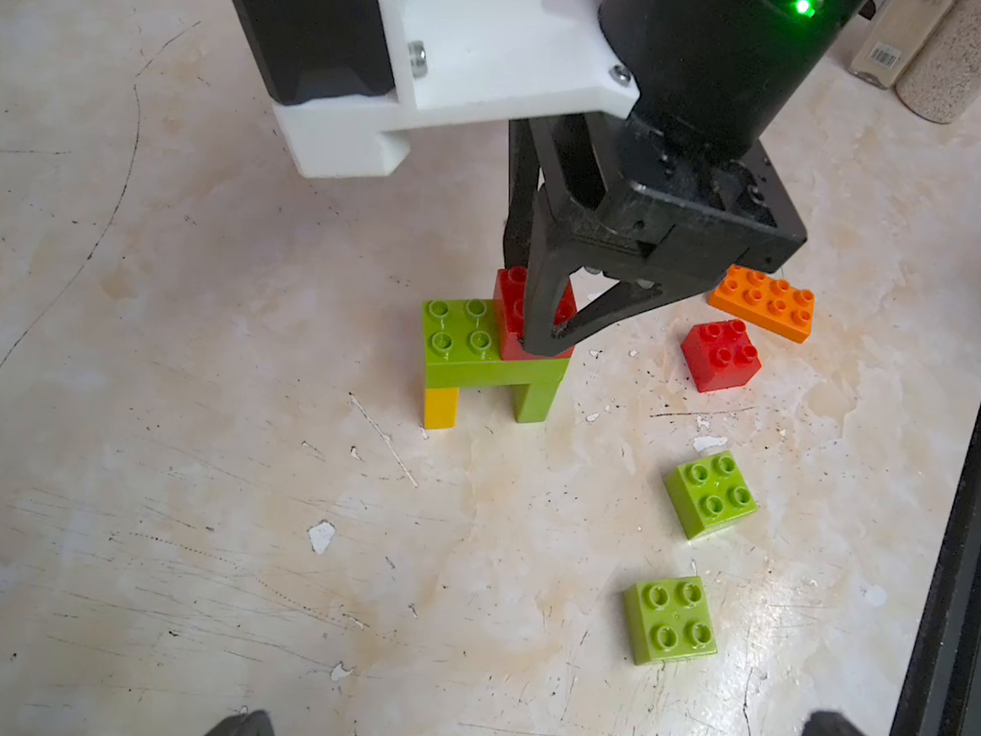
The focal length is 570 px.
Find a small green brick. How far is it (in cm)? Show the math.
Pixel: (668, 614)
Edges: (628, 627), (709, 613)
Size in the image = sqrt((709 - 628)**2 + (627 - 613)**2) = 82 px
Actual size ~ 3.6 cm
Distance = focal length * actual size / size in the image = 570 * 3.6 / 82 = 25.0 cm
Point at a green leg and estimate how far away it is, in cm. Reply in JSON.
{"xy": [533, 396], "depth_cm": 27.5}
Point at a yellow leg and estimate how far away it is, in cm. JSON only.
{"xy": [443, 396], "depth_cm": 26.5}
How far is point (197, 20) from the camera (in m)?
0.386
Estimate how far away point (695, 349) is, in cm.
32.3
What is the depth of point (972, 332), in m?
0.387
